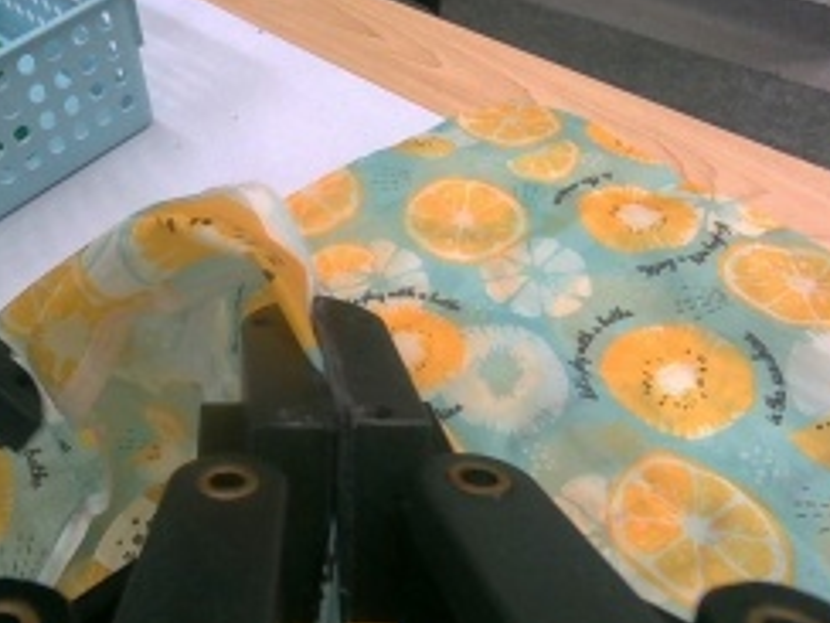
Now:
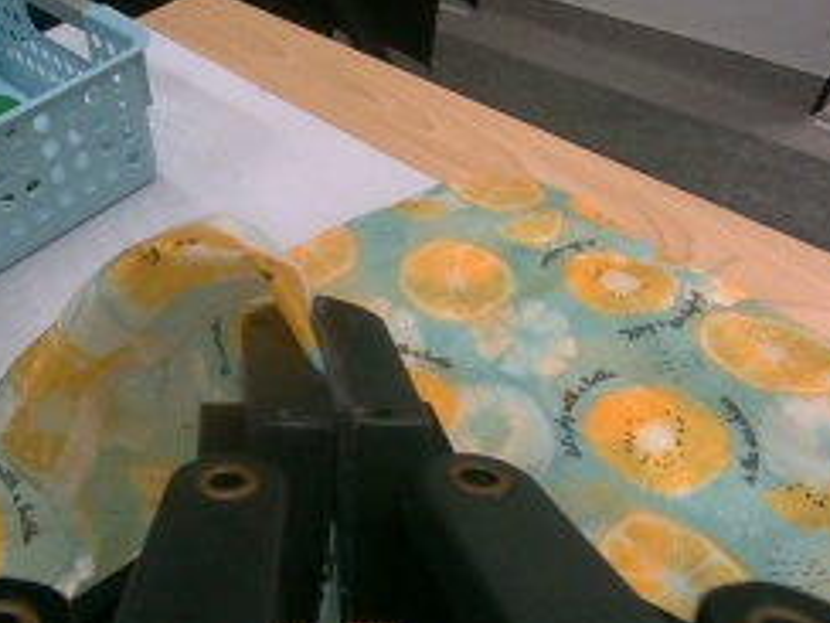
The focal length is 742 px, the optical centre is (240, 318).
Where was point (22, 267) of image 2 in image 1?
[13, 218]
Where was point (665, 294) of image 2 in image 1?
[686, 227]
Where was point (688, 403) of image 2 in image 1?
[711, 341]
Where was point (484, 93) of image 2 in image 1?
[496, 40]
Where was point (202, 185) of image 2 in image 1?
[199, 129]
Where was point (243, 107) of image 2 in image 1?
[241, 48]
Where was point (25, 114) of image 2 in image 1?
[7, 55]
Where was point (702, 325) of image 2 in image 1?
[726, 258]
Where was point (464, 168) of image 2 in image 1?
[472, 103]
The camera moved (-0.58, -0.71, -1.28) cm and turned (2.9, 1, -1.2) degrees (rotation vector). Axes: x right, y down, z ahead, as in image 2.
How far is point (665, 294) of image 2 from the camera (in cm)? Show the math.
Match in image 1: (686, 227)
Lens distortion: small
Without the rotation = (686, 227) rotated by (-2.9, -1, 1.2) degrees = (668, 275)
Parallax in y = 275 - 294 = -19 px
Pixels from centre = 275 - 318 = -43 px
Depth = (focal length * move down - pixels from centre * move ahead) / parallax = (742 * (-0.71) - (-43) * (-1.28)) / (-19) = (-526.82 - 55.04) / (-19) = -581.86 / (-19) = 30.6 cm
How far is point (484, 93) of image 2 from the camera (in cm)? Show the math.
Match in image 1: (496, 40)
Lens distortion: small
Without the rotation = (496, 40) rotated by (-2.9, -1, 1.2) degrees = (483, 89)
Parallax in y = 89 - 93 = -4 px, too small to triangulate
Depth by eye ~ 154.6 cm
